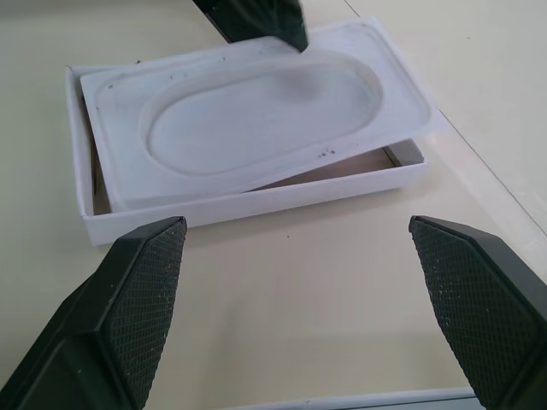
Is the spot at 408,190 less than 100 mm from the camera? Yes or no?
no
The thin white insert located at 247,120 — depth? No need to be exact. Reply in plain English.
179 mm.
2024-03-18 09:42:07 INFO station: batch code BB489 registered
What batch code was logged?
The logged batch code was BB489.
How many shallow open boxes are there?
There is one shallow open box.
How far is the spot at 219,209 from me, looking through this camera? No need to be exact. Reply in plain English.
It's roughly 158 mm from the lens.
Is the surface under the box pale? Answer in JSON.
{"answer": "yes"}
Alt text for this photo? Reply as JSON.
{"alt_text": "A white tray with an oval recess resting tilted in a shallow white box, seen between dark gripper fingers"}
